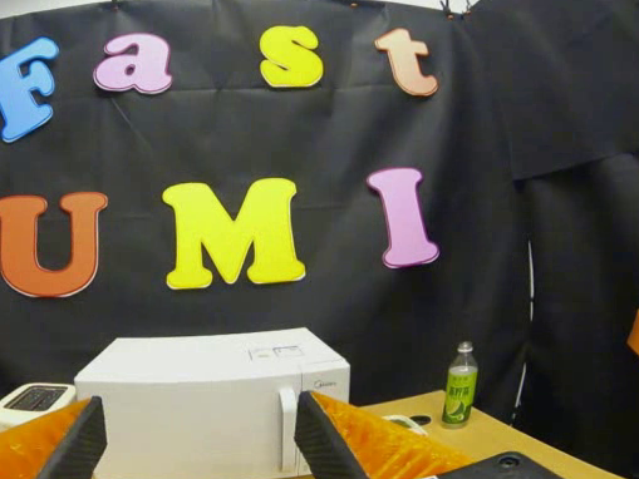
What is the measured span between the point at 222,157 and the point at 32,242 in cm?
53.3

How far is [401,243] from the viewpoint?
101.1 cm

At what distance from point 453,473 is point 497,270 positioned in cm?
110.6

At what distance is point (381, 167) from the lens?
1.041 metres

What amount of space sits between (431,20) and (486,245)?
86.7 cm

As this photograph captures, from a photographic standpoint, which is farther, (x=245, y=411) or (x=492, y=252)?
(x=492, y=252)

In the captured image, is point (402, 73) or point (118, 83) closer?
point (118, 83)

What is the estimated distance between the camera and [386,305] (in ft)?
3.233

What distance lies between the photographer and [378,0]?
115.7 cm

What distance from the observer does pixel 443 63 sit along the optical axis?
3.791ft

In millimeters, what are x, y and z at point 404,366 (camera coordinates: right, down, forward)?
(237, 367, 985)

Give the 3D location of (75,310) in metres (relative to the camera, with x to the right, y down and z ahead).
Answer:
(-0.551, 0.196, 0.790)

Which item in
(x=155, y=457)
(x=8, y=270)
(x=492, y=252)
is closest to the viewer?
(x=155, y=457)

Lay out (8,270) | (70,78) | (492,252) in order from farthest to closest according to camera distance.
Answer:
(492,252), (70,78), (8,270)

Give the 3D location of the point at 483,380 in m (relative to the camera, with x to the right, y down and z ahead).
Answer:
(0.507, 0.453, 1.046)

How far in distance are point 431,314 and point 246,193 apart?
1.940 feet

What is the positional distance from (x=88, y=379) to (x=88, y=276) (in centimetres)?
45.9

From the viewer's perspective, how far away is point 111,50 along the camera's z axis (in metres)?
0.886

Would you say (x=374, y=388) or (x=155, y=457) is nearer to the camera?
(x=155, y=457)

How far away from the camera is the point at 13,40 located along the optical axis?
777mm

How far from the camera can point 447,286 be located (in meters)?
1.038

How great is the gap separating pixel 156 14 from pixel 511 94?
1106 mm

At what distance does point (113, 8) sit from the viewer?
895 millimetres
